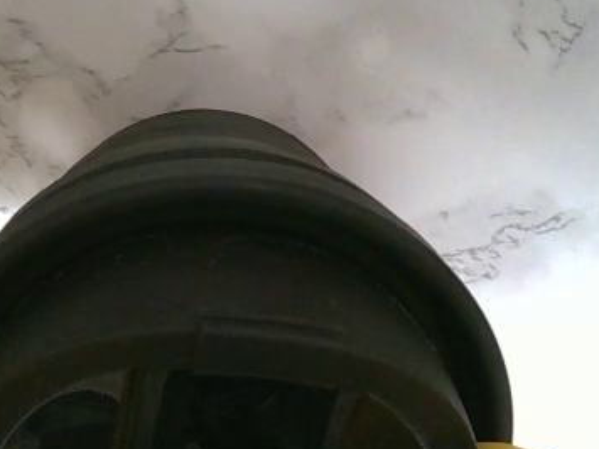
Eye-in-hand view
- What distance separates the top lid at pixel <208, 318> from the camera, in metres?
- 0.070 m
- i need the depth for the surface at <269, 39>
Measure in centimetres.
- 17.1 cm
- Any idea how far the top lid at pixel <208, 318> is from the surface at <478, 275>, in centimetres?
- 14.0 cm
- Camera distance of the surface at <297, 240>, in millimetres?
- 86 mm
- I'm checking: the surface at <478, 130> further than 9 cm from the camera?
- Yes
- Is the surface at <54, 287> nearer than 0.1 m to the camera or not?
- Yes
